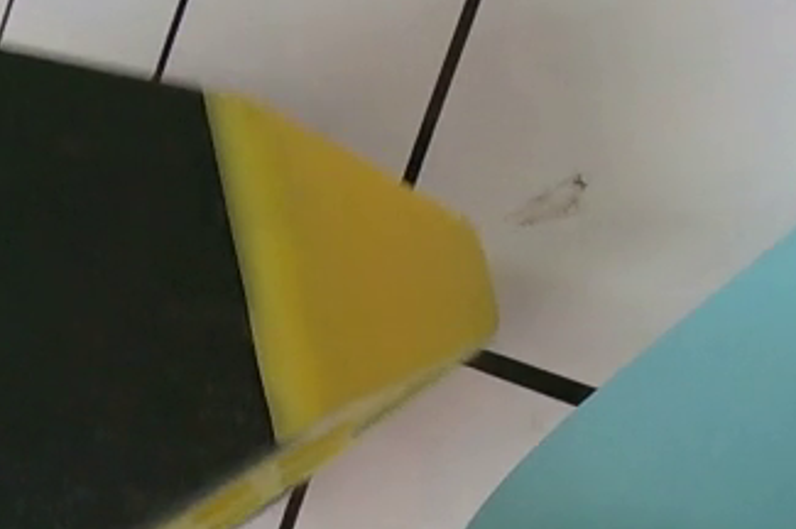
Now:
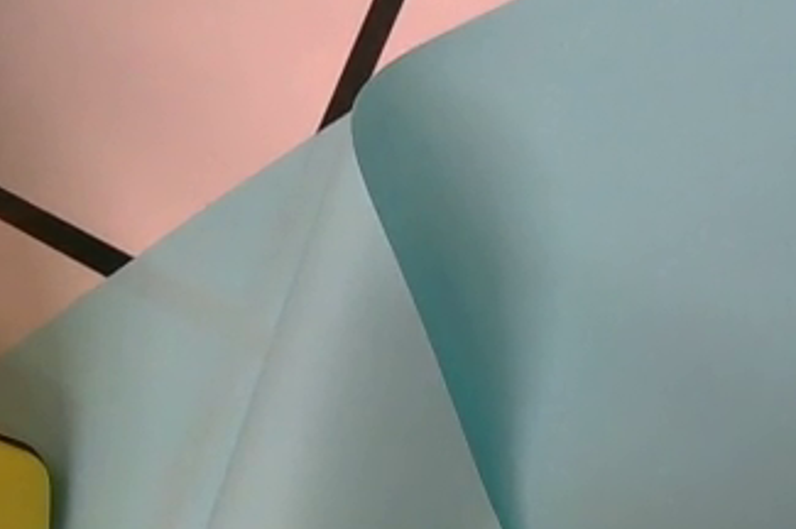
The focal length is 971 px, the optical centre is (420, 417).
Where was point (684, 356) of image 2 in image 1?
out of view
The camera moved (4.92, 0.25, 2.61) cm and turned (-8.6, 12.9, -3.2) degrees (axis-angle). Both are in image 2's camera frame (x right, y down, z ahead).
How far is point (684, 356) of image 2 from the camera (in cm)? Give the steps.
Same point in image 1: out of view, so can't triangulate
Estimated depth ≈ 9.3 cm
